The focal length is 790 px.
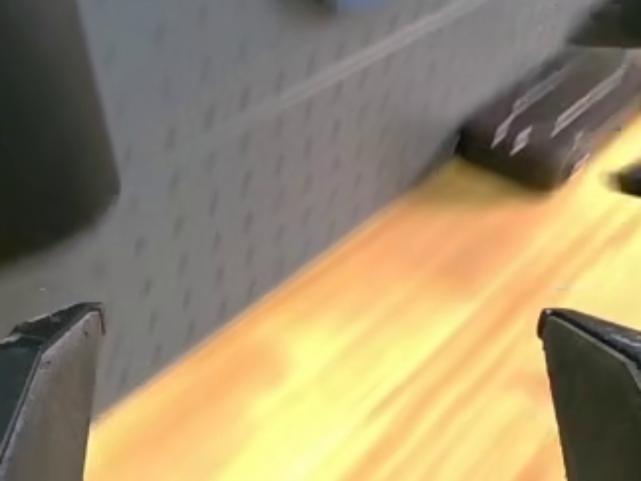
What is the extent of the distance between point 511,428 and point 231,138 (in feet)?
0.67

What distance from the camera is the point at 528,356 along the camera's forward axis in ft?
1.44

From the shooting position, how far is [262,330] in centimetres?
45.2

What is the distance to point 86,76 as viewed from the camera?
0.605 ft

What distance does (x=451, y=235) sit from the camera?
0.53 m

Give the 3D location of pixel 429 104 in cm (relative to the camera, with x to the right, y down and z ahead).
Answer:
(7.2, -9.1, 54.0)

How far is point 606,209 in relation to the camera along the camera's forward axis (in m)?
0.56

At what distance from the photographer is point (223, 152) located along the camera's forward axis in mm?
391

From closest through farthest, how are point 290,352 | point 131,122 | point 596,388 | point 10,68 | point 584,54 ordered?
point 596,388 < point 10,68 < point 131,122 < point 290,352 < point 584,54

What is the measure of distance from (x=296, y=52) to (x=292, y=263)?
134 millimetres

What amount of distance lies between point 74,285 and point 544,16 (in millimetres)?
447

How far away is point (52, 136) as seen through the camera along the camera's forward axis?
0.569 ft

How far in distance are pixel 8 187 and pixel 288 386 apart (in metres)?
0.27

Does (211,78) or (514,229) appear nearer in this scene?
(211,78)

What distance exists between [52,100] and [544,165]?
1.440 ft

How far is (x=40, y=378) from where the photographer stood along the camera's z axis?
0.10m

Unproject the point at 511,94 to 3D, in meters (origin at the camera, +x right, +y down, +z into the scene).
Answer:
(0.144, -0.112, 0.618)

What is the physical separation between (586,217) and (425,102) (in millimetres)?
136

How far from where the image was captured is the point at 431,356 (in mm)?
437

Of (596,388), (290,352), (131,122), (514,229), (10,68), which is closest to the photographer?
(596,388)

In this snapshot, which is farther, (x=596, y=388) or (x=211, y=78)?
(x=211, y=78)

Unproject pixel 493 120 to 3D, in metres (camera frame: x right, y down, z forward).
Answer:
(0.124, -0.087, 0.585)

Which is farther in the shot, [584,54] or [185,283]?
[584,54]
